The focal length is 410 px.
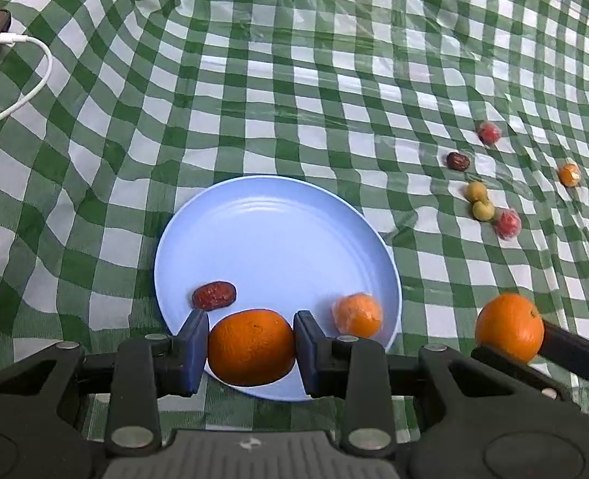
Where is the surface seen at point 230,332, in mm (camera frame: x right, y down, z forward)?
(-22, 33, 137)

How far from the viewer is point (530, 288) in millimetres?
397

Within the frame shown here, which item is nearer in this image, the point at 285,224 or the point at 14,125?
the point at 14,125

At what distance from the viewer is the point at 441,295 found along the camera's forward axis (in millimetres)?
369

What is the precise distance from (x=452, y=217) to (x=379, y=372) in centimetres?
38.7

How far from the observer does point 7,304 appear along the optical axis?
0.622 ft

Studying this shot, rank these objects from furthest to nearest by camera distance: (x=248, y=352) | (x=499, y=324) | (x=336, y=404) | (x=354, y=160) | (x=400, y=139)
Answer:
(x=400, y=139), (x=354, y=160), (x=336, y=404), (x=499, y=324), (x=248, y=352)

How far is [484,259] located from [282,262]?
0.23 m

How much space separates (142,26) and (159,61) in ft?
0.19

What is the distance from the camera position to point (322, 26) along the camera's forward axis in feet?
1.76

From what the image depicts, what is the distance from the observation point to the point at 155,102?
0.40 metres

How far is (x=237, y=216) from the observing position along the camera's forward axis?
351 mm

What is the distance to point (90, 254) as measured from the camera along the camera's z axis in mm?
282

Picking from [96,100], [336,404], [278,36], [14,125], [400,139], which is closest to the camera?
[14,125]

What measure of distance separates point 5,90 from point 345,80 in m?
0.43

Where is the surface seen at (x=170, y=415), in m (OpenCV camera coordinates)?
(-0.081, 0.120, 0.244)

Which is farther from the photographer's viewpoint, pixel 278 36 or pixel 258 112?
pixel 278 36

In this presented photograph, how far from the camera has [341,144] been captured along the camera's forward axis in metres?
0.46

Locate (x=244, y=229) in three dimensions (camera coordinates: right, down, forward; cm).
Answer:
(-4.3, -0.9, 34.8)

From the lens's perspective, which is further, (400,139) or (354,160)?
(400,139)

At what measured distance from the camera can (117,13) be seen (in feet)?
1.23

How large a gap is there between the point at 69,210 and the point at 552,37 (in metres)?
0.82

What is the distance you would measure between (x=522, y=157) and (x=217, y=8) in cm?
50.3
